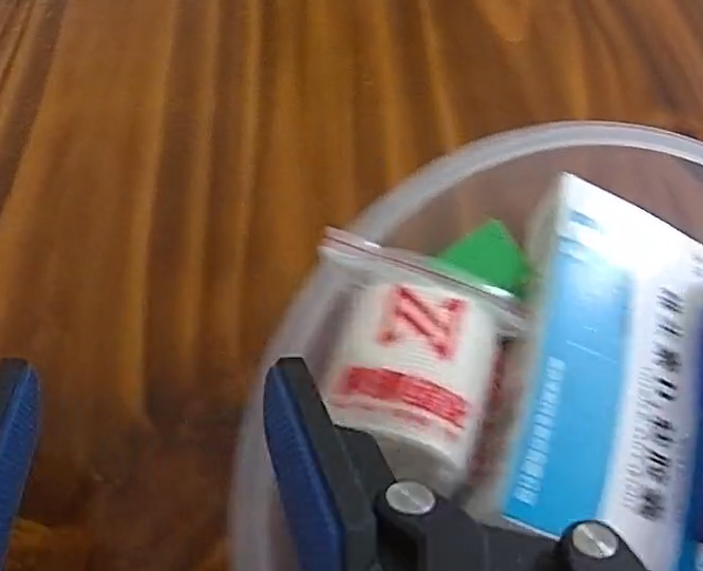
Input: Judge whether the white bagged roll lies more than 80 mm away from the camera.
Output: Yes.
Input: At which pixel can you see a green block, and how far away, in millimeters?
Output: <485, 255>, 183 mm
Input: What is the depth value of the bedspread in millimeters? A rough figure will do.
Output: I'd need a view that shows the bedspread, and this one doesn't.
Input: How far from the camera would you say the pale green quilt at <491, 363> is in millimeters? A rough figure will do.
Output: There isn't a pale green quilt in this view.
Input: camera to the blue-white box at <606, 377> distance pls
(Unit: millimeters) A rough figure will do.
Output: It's roughly 159 mm from the lens.
